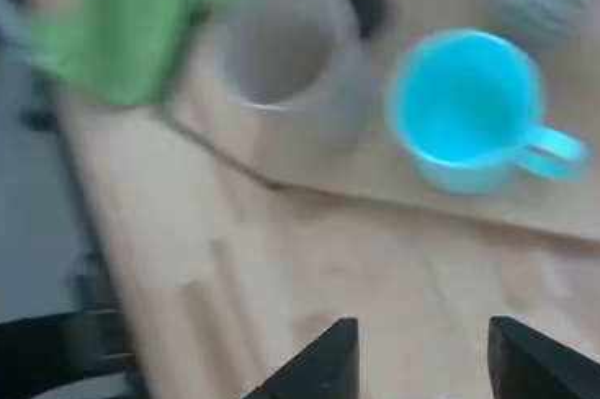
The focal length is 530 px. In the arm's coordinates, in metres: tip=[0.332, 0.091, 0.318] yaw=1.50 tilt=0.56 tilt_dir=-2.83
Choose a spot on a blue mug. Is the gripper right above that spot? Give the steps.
Blue mug: at (466, 105)
Where the gripper would land: (480, 332)
Error right in the picture ≈ -0.003 m
Error up in the picture ≈ 0.164 m
Picture right, in the arm's axes = (cos(yaw), sin(yaw)) = (cos(1.50), sin(1.50)) = (0.071, 0.997)
Picture up, in the arm's axes = (-sin(yaw), cos(yaw)) = (-0.997, 0.071)
Move = error right × picture right + error up × picture up = -0.003 × (0.071, 0.997) + 0.164 × (-0.997, 0.071) = (-0.164, 0.009) m
New position = tip + move = (0.332, 0.091) + (-0.164, 0.009) = (0.168, 0.100) m
Distance to move = √((-0.164)² + 0.009²) = 0.164 m
Lined up (within 0.02 m)? 0.164 ≥ 0.02, so no
